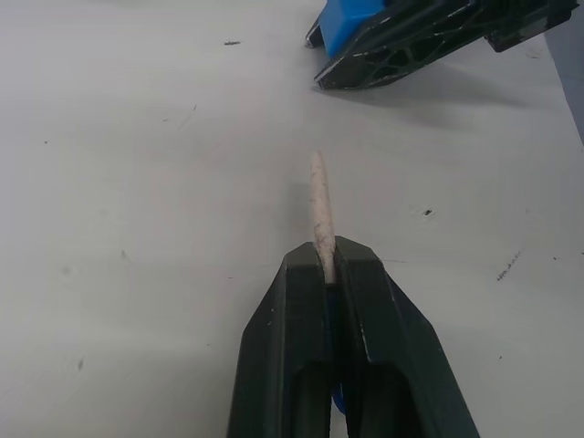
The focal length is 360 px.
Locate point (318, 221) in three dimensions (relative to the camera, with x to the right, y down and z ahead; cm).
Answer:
(0.7, 0.1, 9.9)

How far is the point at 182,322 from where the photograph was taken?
0.101 meters

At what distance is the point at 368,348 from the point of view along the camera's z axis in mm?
58

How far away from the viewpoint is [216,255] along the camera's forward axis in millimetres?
112

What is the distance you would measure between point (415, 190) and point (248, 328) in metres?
0.090

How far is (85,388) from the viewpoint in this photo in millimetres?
91

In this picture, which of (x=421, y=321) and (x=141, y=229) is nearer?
(x=421, y=321)

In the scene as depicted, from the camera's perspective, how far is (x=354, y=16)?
0.134m

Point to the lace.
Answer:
(321,211)

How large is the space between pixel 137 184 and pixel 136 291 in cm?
3.9

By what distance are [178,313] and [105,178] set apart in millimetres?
57

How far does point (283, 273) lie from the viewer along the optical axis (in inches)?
3.00

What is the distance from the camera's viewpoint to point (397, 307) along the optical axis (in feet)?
0.217

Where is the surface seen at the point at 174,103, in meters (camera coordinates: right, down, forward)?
(-0.048, -0.046, 0.145)

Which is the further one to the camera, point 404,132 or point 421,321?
point 404,132

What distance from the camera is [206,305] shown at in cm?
10.4

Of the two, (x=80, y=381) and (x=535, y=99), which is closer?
(x=80, y=381)
